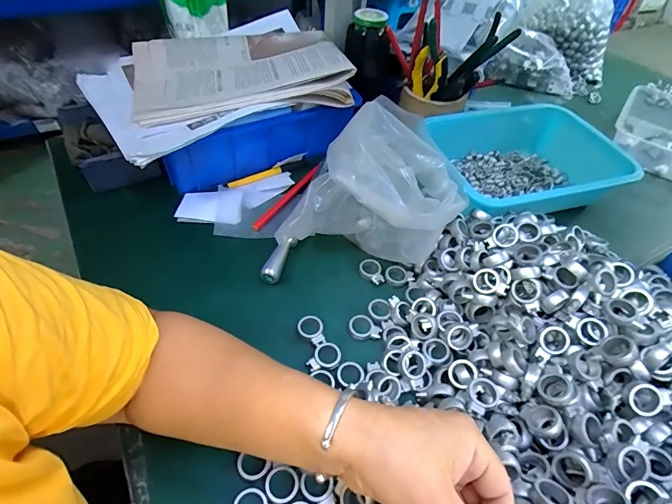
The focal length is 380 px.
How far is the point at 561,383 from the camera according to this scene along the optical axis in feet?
1.096

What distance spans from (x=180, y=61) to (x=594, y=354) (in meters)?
0.626

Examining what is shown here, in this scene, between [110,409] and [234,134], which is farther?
[234,134]

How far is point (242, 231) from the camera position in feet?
1.586

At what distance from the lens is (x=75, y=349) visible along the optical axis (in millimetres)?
213

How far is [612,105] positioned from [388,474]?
0.902 meters

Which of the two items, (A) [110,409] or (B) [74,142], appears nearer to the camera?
(A) [110,409]

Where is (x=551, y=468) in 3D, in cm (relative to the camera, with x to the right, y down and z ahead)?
(16.6, 16.6, 29.5)

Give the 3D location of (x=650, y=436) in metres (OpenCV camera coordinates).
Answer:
(0.253, 0.148, 0.308)

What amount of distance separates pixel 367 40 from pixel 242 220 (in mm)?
310

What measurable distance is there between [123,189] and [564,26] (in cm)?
87.7

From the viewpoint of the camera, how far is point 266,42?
0.611 meters

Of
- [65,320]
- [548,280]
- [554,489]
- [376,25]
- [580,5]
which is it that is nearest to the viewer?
[65,320]

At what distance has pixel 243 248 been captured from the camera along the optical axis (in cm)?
46.9

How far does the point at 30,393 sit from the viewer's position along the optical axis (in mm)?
191

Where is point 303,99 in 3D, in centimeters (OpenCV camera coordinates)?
(-4.3, -20.2, 50.7)

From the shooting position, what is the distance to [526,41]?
82.1cm

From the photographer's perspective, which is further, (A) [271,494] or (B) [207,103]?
(B) [207,103]

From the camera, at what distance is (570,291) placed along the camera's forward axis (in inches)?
14.52

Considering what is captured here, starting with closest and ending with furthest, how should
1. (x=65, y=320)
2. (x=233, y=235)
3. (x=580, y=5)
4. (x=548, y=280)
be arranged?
(x=65, y=320)
(x=548, y=280)
(x=233, y=235)
(x=580, y=5)

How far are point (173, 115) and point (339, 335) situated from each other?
33.9 centimetres

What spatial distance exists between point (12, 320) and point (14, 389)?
0.033 meters

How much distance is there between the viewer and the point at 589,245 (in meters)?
0.451
